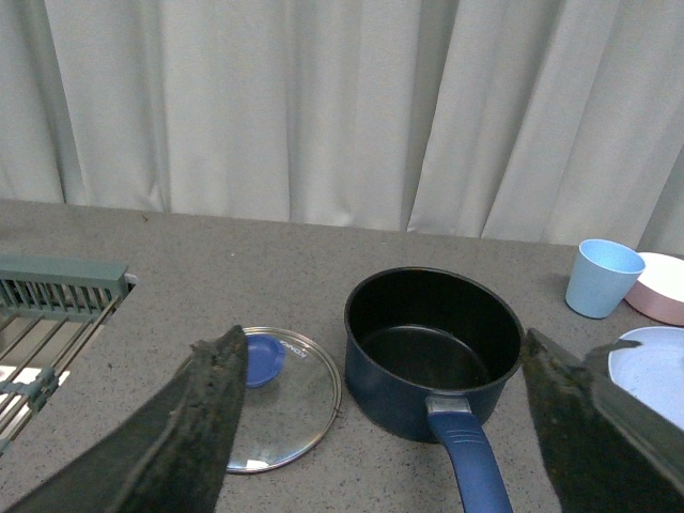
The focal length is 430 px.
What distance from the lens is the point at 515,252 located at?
26.95 inches

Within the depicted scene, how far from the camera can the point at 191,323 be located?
0.504 m

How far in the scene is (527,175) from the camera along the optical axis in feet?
2.097

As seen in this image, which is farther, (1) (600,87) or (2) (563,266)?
(2) (563,266)

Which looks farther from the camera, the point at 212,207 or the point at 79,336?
the point at 212,207

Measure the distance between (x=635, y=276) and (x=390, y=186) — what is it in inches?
13.63

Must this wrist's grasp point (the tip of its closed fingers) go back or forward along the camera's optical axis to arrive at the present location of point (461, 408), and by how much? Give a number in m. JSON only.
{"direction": "forward", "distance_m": 0.228}

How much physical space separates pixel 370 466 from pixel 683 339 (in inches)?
16.34

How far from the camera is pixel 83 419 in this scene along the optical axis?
0.391 metres

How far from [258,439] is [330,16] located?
20.25 inches

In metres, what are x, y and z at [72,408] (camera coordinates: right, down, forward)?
(-0.255, 0.137, 0.400)

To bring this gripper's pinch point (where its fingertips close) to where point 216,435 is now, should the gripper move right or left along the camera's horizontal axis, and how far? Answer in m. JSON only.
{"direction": "left", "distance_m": 0.034}

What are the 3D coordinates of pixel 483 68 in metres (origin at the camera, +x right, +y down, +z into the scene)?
(0.189, -0.259, 0.564)

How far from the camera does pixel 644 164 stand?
631 mm

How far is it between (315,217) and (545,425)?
0.649 meters

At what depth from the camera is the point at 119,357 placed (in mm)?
455

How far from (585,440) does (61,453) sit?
424mm

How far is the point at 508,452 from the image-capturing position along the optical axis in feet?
1.260

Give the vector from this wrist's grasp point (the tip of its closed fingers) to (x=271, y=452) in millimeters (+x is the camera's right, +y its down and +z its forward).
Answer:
(-71, 146, 268)

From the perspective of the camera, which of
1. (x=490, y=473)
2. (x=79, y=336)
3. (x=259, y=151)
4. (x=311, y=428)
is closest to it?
(x=490, y=473)

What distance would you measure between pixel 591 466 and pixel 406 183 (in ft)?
2.040

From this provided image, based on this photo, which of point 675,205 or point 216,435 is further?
point 675,205

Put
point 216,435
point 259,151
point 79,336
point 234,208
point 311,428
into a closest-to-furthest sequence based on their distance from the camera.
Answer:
point 216,435, point 311,428, point 79,336, point 259,151, point 234,208

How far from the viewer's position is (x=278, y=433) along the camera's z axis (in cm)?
38.5

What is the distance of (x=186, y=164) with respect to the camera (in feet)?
2.218

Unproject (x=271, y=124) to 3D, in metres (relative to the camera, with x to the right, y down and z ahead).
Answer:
(-0.103, -0.205, 0.626)

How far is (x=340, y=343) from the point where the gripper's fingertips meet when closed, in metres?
0.396
